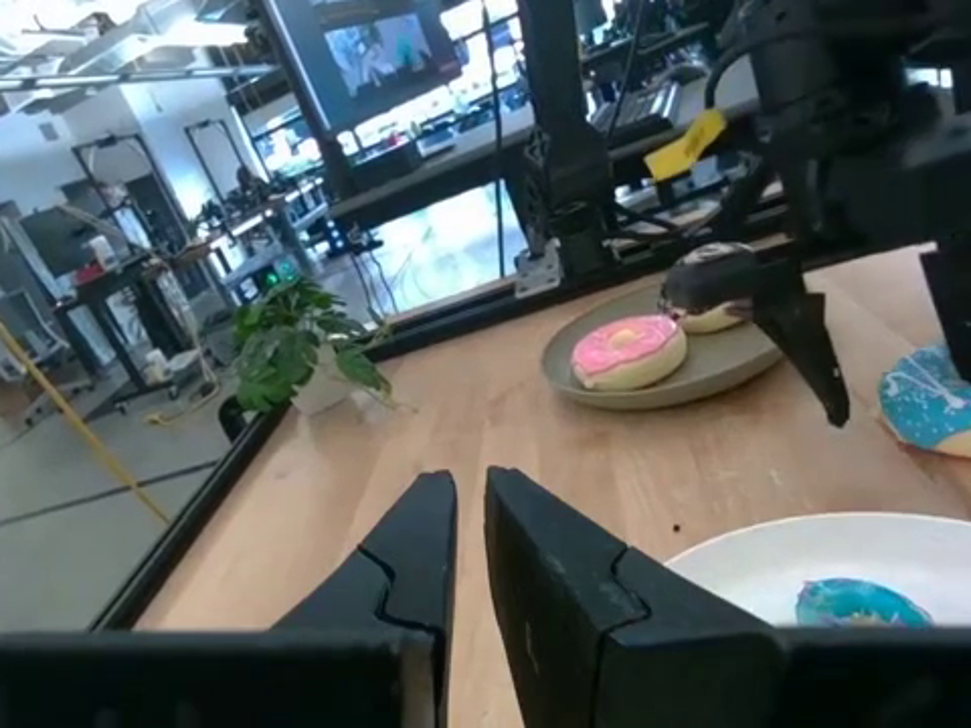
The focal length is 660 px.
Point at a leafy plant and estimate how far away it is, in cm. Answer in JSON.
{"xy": [296, 322], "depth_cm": 66.4}
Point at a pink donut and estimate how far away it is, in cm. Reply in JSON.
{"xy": [632, 350], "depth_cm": 46.0}
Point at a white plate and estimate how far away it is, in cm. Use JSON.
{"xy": [965, 567], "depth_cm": 24.4}
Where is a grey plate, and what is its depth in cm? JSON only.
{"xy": [731, 360], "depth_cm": 44.8}
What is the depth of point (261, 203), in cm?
417.8
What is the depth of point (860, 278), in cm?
48.7
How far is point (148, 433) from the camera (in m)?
3.557
